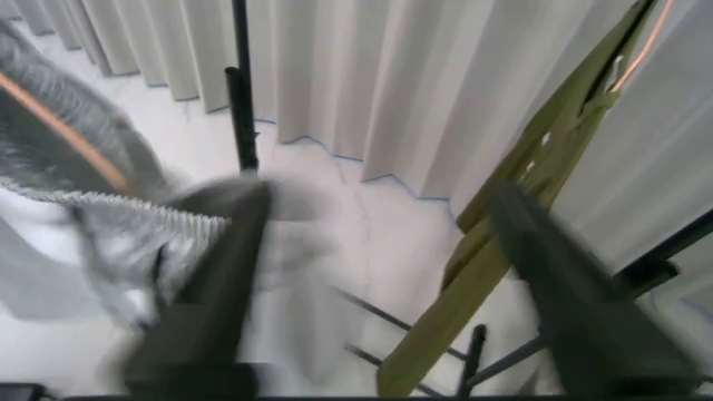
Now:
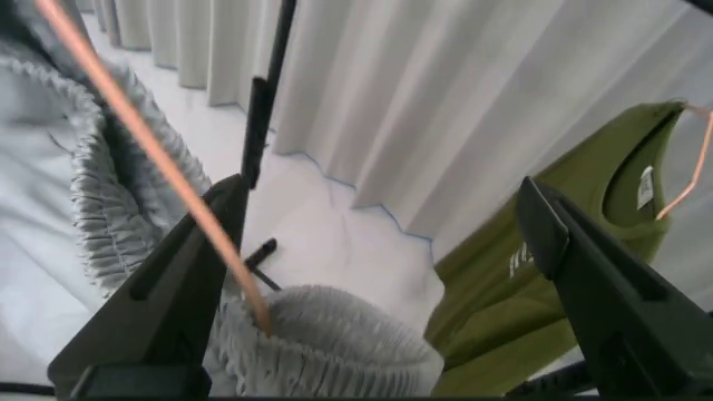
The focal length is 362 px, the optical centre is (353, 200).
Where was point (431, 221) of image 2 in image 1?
[443, 178]
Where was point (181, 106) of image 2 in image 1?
[178, 119]
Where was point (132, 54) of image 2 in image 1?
[124, 79]
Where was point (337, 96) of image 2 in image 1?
[324, 74]
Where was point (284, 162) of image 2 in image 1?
[290, 149]
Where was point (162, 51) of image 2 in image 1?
[150, 71]
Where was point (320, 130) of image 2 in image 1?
[316, 113]
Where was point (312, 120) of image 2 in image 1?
[306, 104]
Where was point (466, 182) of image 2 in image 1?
[469, 131]
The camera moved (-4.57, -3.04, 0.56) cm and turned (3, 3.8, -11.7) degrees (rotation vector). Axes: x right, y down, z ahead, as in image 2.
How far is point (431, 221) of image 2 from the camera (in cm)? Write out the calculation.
Same point in image 1: (443, 178)
Lens distortion: small
Without the rotation = (443, 178) rotated by (-3, -3.8, 11.7) degrees = (419, 213)
Disparity in x = 419 - 431 = -12 px
Pixels from centre = 419 - 353 = 66 px
Depth = (focal length × move right - pixels from centre × move ahead) / disparity = (362 × (-4.57) - 66 × 0.56) / (-12) = (-1654.34 - 36.96) / (-12) = -1691.3 / (-12) = 140.9 cm
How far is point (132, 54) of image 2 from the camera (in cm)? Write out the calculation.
Same point in image 1: (124, 79)
Lens distortion: small
Without the rotation = (124, 79) rotated by (-3, -3.8, 11.7) degrees = (123, 48)
Disparity in x = 123 - 132 = -9 px, too small to triangulate
Depth ≈ 162.8 cm
